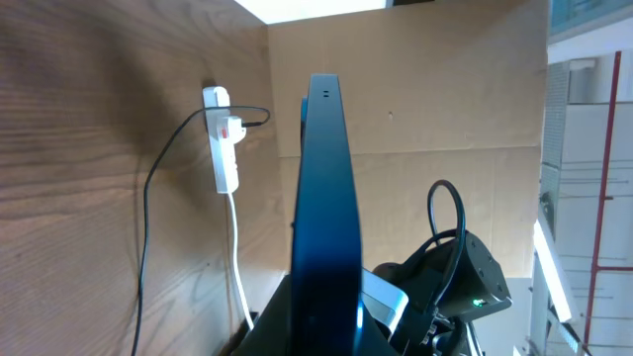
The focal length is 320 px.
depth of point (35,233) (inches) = 11.4
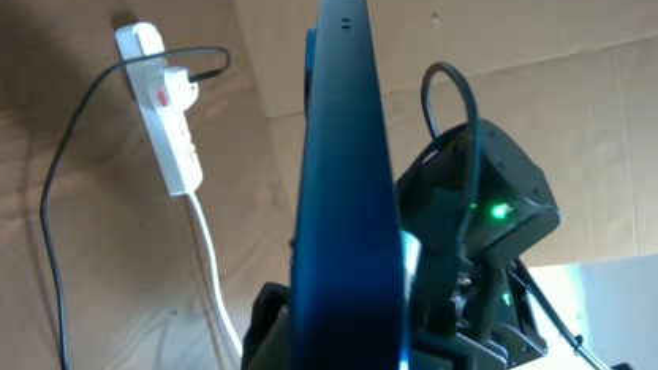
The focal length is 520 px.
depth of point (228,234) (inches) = 30.2
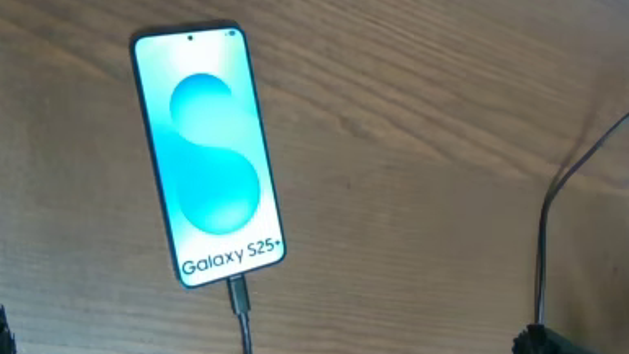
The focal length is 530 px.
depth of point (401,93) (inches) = 16.4
